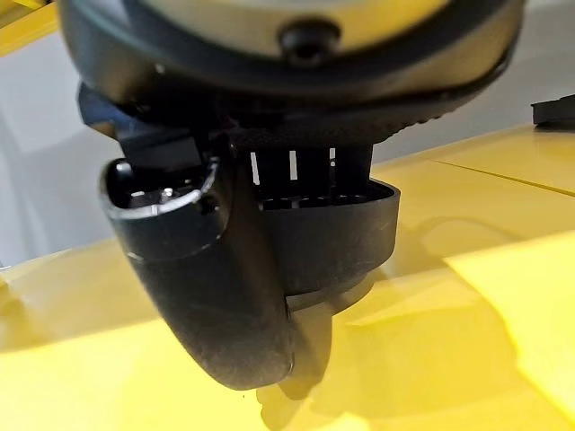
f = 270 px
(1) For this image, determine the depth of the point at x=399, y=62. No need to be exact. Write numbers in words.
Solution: Five centimetres
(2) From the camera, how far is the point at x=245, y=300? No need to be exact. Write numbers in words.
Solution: Six centimetres
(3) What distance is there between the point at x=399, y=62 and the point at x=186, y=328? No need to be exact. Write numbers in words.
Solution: Seven centimetres
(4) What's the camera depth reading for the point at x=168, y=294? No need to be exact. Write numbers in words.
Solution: Six centimetres
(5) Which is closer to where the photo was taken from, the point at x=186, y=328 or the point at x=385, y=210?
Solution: The point at x=186, y=328
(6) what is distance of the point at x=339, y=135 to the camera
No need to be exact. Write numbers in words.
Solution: Seven centimetres
